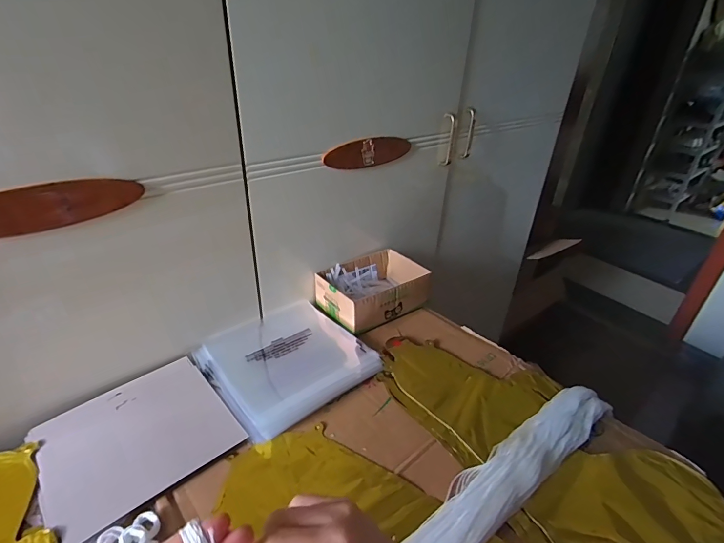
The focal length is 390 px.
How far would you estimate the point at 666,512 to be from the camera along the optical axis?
1.487ft

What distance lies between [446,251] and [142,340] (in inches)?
40.22

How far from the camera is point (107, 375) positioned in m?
0.610

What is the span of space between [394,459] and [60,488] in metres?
0.372

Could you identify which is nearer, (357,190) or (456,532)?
(456,532)

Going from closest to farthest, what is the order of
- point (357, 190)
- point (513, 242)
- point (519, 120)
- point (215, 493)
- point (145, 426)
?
point (215, 493)
point (145, 426)
point (357, 190)
point (519, 120)
point (513, 242)

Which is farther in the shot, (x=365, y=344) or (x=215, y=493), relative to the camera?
(x=365, y=344)

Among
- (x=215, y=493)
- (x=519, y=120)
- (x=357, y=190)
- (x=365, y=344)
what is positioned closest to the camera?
(x=215, y=493)

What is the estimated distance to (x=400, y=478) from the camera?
1.485 ft

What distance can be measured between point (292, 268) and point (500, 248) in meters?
0.828

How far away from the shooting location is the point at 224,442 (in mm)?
483

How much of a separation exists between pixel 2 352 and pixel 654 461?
0.858 metres

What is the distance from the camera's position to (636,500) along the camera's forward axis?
1.481 feet

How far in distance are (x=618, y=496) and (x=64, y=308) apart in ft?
2.535

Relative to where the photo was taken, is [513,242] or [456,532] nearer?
[456,532]

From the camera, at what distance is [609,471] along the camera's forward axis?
0.481m

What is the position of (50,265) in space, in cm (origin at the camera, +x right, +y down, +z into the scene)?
(-43.9, -0.8, 55.0)

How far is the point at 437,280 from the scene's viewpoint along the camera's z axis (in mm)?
1436

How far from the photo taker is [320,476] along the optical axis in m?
0.456

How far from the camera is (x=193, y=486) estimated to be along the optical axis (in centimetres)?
44.0

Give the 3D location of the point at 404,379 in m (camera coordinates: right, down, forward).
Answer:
(0.065, 0.164, 0.593)

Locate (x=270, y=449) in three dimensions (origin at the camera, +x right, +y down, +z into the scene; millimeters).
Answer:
(-113, 221, 484)

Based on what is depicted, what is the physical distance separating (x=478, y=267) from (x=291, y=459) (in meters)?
1.069
